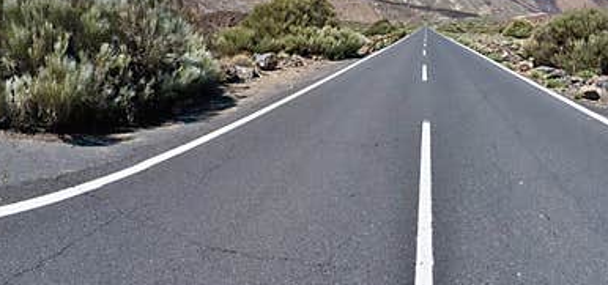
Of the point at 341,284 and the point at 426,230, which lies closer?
the point at 341,284

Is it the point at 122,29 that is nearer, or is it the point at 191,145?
the point at 191,145

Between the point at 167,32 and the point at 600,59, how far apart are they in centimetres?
1249

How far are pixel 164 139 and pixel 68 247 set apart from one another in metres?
3.45

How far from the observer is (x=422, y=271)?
299 centimetres

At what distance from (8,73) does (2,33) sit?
0.78 meters

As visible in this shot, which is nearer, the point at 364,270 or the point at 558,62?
the point at 364,270

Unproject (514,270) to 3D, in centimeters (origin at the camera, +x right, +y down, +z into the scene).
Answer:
(128, 78, 288)

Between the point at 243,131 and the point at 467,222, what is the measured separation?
14.4ft

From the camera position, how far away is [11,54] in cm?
803

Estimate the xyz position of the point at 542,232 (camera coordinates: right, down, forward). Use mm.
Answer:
(1724, 659, 3357)

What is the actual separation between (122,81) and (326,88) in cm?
510

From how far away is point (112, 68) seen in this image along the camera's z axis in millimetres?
8294

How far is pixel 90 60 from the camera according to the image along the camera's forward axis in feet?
26.8

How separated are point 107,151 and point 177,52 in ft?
13.0

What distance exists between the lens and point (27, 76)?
757cm

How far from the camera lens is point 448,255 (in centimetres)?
315

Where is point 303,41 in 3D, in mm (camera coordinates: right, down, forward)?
(163, -4680, 23029)

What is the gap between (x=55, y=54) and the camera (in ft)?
25.3

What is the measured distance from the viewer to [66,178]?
5.30 m

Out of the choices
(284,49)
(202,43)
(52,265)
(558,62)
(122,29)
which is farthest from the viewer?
(284,49)

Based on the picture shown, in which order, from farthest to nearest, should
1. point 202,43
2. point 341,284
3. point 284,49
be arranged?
point 284,49 → point 202,43 → point 341,284

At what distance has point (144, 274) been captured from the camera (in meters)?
3.27
